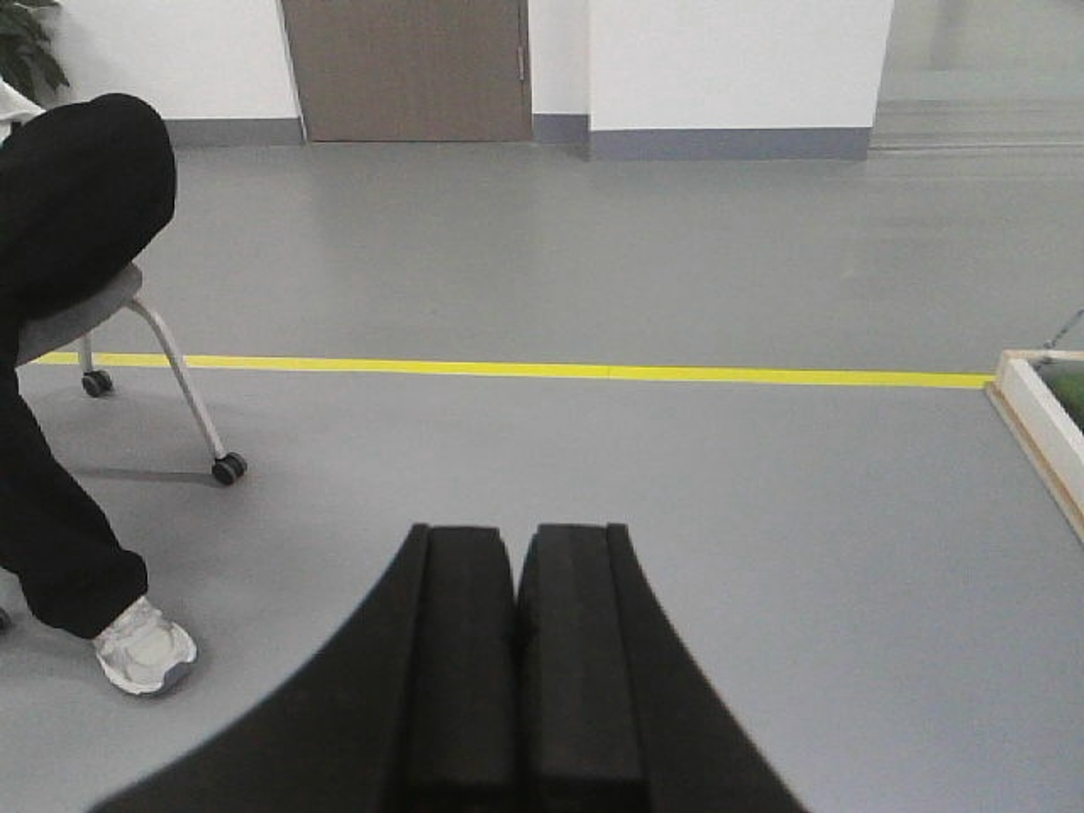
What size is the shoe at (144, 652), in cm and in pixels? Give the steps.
Real size ≈ 12.7 cm
Endpoints: (114, 620), (174, 685)
Apparent size = √((174 - 114)² + (685 - 620)²) = 88 px
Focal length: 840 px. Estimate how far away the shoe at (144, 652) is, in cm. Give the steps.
Distance = focal length · real size / apparent size = 840 · 12.7 / 88 = 121.2 cm
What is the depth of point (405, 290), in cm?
225.0
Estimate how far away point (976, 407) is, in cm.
164.1
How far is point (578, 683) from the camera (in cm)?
9.9
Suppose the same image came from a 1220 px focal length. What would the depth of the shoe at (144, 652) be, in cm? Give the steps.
Distance = focal length · real size / apparent size = 1220 · 12.7 / 88 = 176.1 cm
